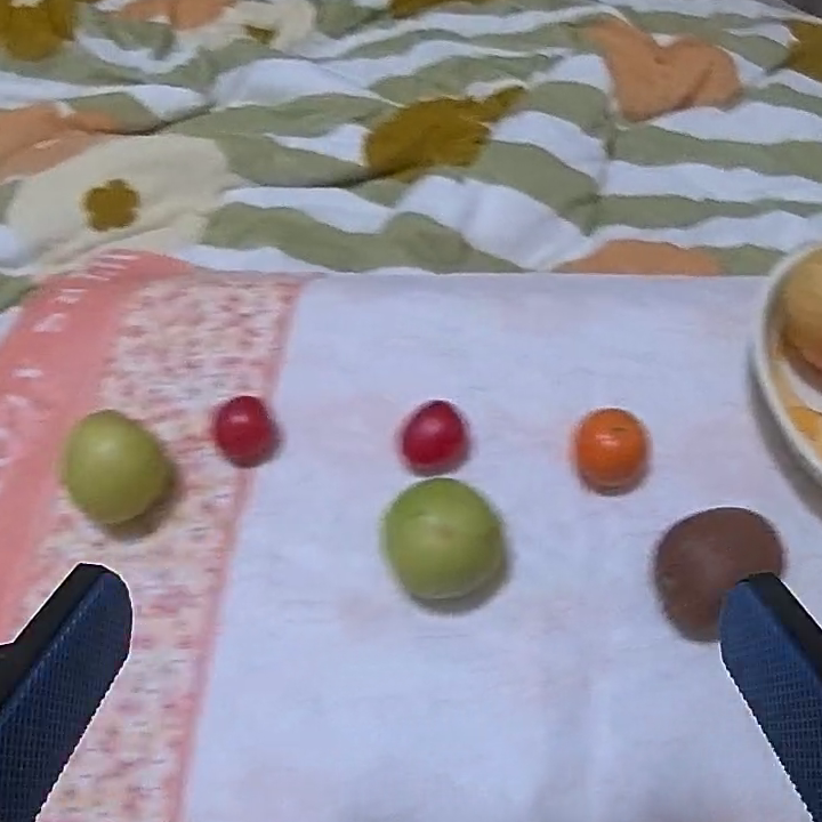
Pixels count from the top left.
If the brown kiwi were shoved straight toward the green apple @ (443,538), which way would it slide in the camera's view, left or right? Answer in JSON.
=> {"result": "left"}
For someone standing behind the camera and facing the same way, is the brown kiwi to their right or left of the green apple? Answer in JSON.
=> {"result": "right"}
